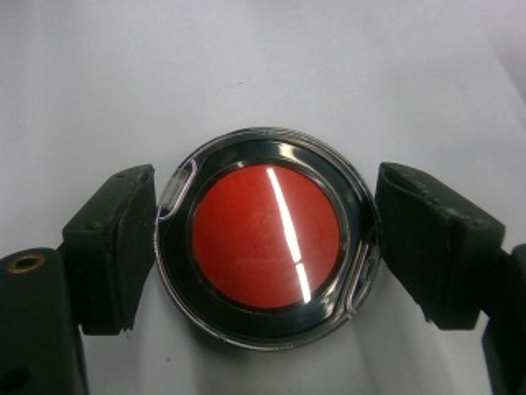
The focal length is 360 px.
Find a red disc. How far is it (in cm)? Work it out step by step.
Position in the image: (265, 227)
Edges: (193, 236), (339, 236)
Size in the image = 339 − 193 = 146 px
True size ≈ 3.6 cm
Distance = focal length × true size / size in the image = 360 × 3.6 / 146 = 8.9 cm
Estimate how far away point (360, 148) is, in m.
0.115
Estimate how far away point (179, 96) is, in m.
0.125
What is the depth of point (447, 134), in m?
0.116
